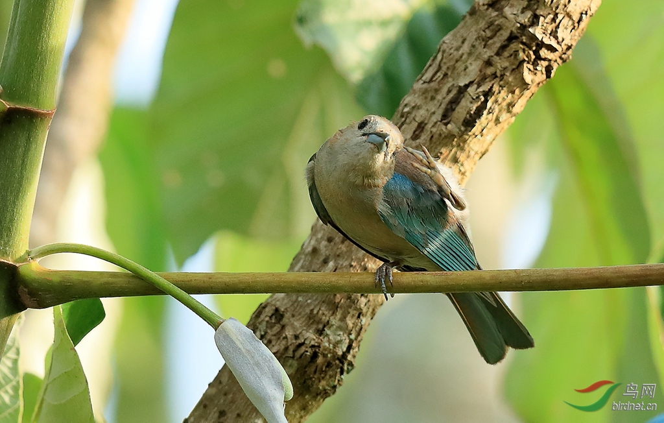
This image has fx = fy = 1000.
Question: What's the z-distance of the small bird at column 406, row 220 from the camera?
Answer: 503 mm

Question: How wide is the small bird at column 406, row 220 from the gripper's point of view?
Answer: 58 mm

